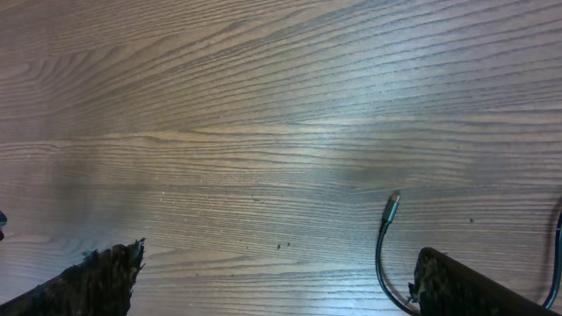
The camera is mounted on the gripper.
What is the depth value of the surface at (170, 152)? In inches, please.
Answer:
14.9 in
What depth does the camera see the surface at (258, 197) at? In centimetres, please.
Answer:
34.5 cm
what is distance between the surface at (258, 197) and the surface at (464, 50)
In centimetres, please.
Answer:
25.9 cm
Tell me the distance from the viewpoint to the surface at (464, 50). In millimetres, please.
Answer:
260 mm
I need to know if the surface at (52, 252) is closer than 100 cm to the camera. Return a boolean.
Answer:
true
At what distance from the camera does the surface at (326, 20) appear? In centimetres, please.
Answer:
29.6 cm
